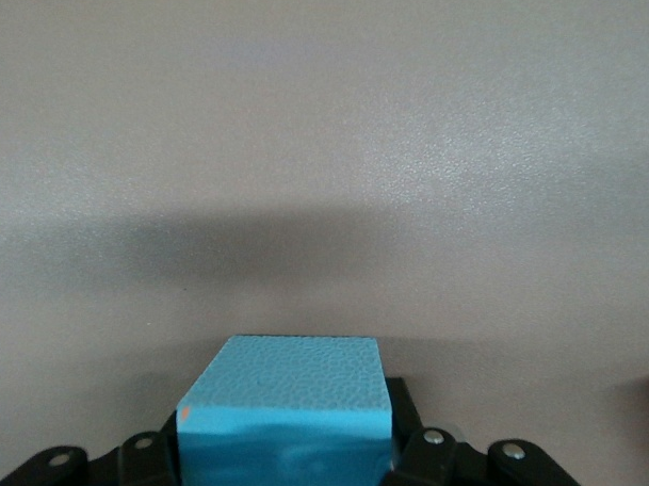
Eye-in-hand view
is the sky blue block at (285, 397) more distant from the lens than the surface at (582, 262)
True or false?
false

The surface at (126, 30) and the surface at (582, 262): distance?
19.7 cm

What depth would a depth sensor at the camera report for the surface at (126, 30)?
15.8 cm

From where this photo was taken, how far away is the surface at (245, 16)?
15.5 cm

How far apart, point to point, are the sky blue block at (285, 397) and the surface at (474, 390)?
8.9 cm

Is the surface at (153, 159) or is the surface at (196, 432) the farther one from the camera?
the surface at (153, 159)

